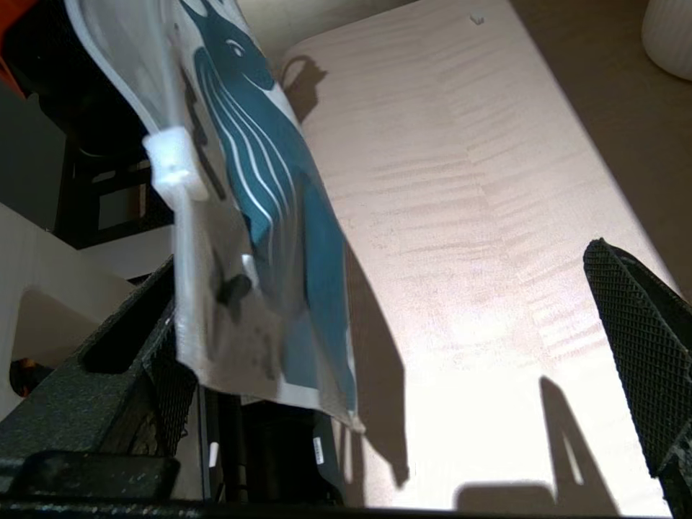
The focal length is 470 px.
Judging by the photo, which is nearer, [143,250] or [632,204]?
[632,204]

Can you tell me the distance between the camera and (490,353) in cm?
25.4

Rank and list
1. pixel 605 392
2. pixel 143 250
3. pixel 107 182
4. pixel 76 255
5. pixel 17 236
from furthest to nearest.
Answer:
1. pixel 107 182
2. pixel 143 250
3. pixel 76 255
4. pixel 17 236
5. pixel 605 392

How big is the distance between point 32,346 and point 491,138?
33.4 centimetres

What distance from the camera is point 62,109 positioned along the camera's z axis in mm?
487

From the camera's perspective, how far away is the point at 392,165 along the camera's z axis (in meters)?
0.330

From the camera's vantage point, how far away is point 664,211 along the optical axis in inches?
10.33

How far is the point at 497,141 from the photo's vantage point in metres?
0.314

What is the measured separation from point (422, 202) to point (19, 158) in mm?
525

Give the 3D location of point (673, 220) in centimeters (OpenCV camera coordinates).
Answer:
(19.0, -2.2, 25.9)

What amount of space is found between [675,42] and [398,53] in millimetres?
194

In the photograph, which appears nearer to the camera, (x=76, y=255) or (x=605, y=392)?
(x=605, y=392)

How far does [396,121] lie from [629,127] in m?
0.157

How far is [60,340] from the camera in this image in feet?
1.040

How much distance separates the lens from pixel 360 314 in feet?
0.939

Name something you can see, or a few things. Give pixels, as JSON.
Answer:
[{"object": "bag", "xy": [254, 217]}]

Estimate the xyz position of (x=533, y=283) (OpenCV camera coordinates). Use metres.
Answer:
(0.108, 0.014, 0.265)

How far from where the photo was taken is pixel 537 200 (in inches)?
11.33
